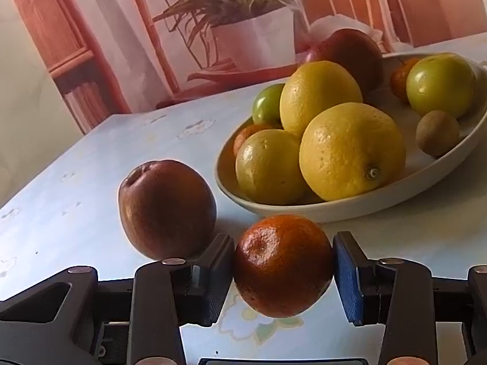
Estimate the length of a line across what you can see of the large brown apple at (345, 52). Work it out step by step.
Physical span ≈ 5.3 cm
Endpoints: (323, 40), (383, 75)
Span in pixels = sqrt((383 - 323)^2 + (75 - 40)^2) = 69 px
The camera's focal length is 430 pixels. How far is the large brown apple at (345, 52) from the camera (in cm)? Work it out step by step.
Distance from the camera = focal length * physical span / span in pixels = 430 * 5.3 / 69 = 33.0 cm
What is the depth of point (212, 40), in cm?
66.1
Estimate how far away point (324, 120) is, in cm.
21.8
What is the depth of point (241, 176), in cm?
25.0
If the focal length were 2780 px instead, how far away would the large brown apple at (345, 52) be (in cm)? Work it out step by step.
Distance from the camera = focal length * physical span / span in pixels = 2780 * 5.3 / 69 = 213.5 cm
